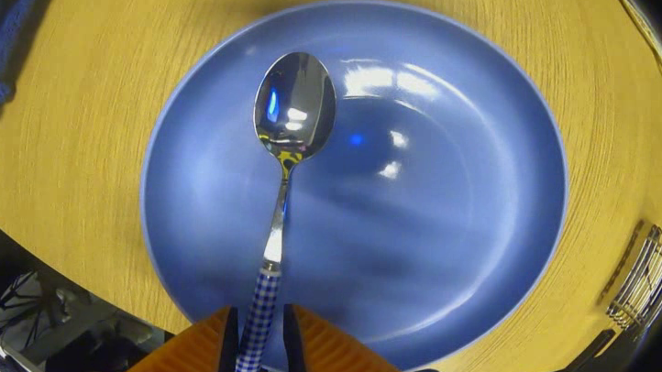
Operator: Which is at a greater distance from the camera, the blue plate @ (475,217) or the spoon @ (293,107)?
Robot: blue plate
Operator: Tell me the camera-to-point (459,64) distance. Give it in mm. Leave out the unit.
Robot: 119
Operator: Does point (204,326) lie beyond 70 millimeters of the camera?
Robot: Yep.
